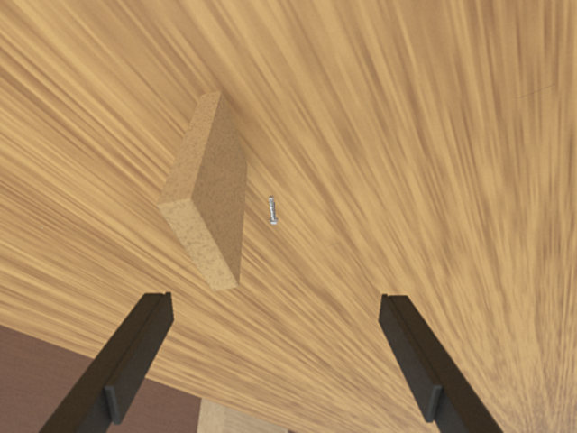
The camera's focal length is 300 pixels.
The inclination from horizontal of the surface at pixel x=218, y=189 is 90°.
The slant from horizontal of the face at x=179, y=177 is 90°.
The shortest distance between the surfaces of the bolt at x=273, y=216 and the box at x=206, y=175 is 2.9 cm.
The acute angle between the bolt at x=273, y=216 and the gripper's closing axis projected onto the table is 86°.
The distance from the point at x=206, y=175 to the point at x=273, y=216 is 11.3 cm.
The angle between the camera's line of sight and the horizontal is 48°.
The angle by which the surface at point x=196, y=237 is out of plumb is 90°.
